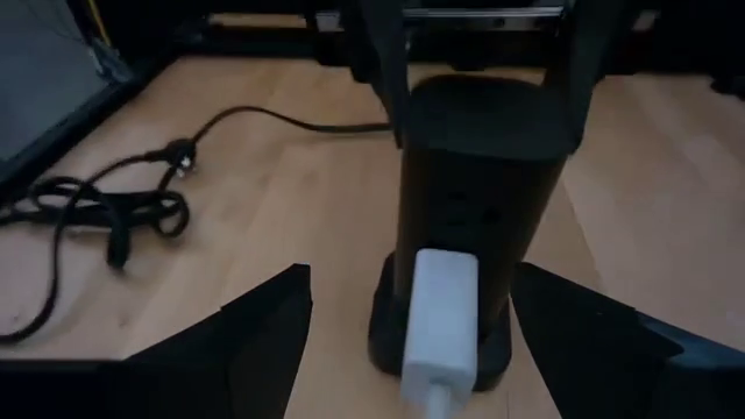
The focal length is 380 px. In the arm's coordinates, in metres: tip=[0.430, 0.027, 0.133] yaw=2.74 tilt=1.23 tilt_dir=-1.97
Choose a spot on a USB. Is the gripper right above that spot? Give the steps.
USB: at (439, 329)
Where the gripper would land: (405, 321)
Error right in the image ≈ 0.010 m
Error up in the image ≈ -0.003 m
Image right, in the arm's axes = (cos(yaw), sin(yaw)) = (cos(2.74), sin(2.74)) = (-0.920, 0.391)
Image up, in the arm's axes = (-sin(yaw), cos(yaw)) = (-0.391, -0.920)
Move = error right · image right + error up · image up = 0.010 · (-0.920, 0.391) + (-0.003) · (-0.391, -0.920) = (-0.008, 0.007) m
Target = tip + move = (0.430, 0.027) + (-0.008, 0.007) = (0.422, 0.034) m
Distance to move = √((-0.008)² + 0.007²) = 0.011 m
Lined up (within 0.02 m)? 0.011 < 0.02, so yes
